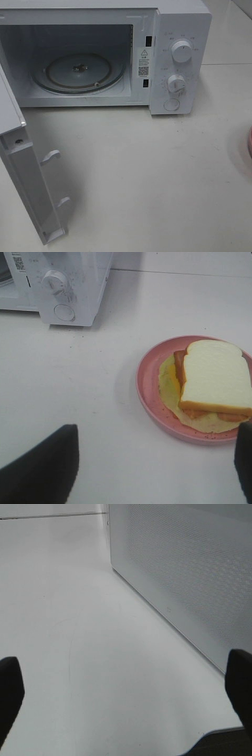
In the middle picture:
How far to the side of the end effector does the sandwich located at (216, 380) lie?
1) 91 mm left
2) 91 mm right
2
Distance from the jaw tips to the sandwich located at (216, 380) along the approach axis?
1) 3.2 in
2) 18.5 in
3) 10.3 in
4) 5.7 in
3
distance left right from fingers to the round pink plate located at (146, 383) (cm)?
1.1 cm left
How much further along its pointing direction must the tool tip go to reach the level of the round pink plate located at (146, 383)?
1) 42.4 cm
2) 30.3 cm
2
